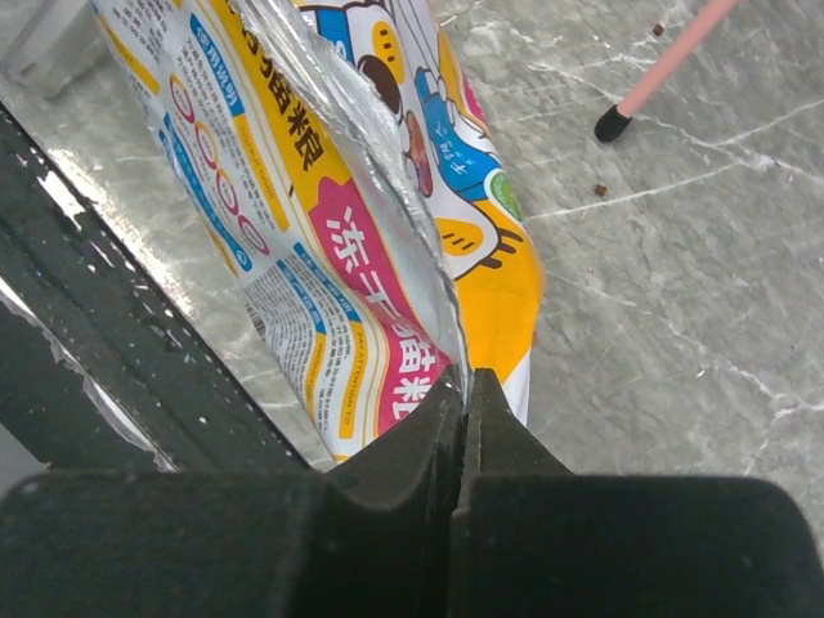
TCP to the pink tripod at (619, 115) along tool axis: 289 mm
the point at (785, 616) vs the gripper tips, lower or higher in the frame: lower
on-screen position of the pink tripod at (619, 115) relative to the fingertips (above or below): above
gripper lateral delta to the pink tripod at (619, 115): right by 98 mm
